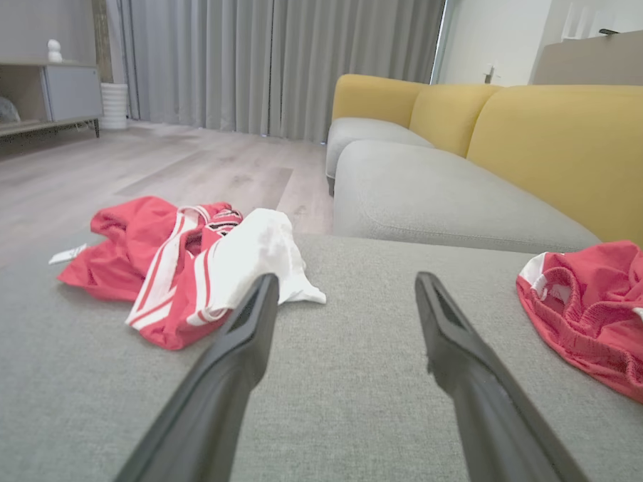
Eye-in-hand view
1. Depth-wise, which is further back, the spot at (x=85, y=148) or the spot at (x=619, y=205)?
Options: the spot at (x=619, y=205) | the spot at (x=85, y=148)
the spot at (x=85, y=148)
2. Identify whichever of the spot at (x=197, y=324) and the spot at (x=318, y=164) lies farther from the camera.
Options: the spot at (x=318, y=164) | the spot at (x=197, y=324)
the spot at (x=318, y=164)
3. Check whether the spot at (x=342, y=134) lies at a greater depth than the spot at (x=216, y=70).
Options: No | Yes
No
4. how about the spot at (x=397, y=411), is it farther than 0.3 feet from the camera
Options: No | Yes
Yes
